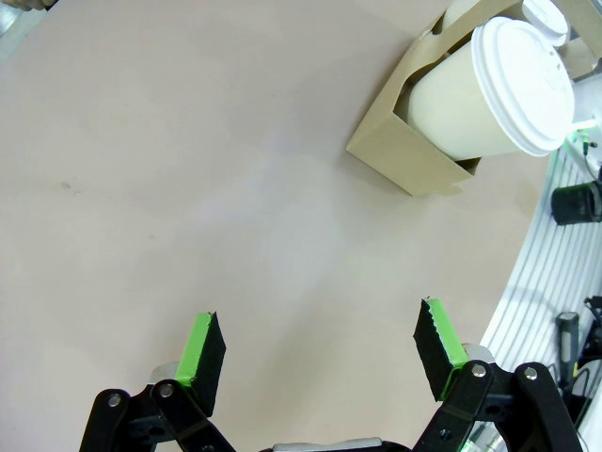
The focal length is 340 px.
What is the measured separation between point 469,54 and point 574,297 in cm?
70.7

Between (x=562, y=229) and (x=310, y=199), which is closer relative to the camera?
(x=310, y=199)

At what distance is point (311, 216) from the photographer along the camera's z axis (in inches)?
11.49

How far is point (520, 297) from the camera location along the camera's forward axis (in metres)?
0.525

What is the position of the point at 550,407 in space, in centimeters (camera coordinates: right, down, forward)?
(7.2, 5.0, 6.9)

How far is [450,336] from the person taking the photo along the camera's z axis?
0.361ft

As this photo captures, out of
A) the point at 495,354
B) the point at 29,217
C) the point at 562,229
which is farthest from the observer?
the point at 562,229

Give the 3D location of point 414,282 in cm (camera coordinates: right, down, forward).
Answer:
(10.8, 5.0, 31.1)

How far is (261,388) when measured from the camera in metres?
0.270

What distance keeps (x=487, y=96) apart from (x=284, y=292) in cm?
21.0

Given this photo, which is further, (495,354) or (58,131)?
(495,354)

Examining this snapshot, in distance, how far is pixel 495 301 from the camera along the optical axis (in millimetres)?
337

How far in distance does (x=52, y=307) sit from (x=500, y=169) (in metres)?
0.486

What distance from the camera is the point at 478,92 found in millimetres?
159

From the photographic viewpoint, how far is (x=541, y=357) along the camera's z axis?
536 millimetres

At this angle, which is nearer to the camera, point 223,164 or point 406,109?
point 406,109

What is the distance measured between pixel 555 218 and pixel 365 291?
21.21 inches

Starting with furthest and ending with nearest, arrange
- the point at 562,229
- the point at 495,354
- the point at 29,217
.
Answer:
the point at 562,229, the point at 495,354, the point at 29,217

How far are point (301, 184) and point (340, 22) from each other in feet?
0.619

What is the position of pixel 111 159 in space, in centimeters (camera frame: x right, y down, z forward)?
(-16.0, -6.0, 25.5)

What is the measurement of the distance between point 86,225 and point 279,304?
0.177m

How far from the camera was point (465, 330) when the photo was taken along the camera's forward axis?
32.4 cm

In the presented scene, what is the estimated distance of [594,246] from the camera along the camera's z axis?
611mm
